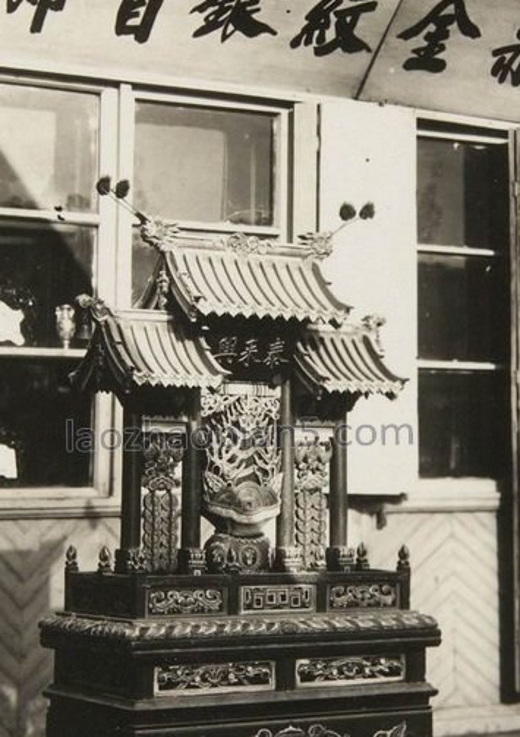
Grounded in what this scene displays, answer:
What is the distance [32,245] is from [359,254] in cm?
176

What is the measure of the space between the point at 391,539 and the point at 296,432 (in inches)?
120

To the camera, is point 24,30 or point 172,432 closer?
point 172,432

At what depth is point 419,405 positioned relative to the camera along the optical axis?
24.4 feet

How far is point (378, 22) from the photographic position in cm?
698

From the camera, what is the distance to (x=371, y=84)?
7.16 metres

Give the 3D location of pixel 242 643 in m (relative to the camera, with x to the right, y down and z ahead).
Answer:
(-0.05, 0.81, 3.70)

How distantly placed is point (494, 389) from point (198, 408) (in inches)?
156

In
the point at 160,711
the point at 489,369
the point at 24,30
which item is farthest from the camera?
the point at 489,369

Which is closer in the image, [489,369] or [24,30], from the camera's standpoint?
[24,30]

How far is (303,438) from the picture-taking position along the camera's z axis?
421cm

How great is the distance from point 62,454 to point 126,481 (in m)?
2.56

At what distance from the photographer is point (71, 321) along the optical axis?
648 cm

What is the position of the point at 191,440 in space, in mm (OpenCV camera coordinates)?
(-215, 225, 3971)

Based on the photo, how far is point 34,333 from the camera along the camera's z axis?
6431mm

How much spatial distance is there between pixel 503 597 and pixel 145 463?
3.97 metres

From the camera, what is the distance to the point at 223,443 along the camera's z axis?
13.3 ft

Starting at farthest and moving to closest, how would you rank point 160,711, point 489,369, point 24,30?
point 489,369
point 24,30
point 160,711

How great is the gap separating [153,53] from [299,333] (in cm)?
295

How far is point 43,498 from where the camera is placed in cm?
623

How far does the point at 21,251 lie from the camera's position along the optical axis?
21.1 feet

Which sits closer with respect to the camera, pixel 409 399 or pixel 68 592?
pixel 68 592

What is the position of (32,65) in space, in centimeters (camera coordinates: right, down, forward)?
(-113, -150, 639)
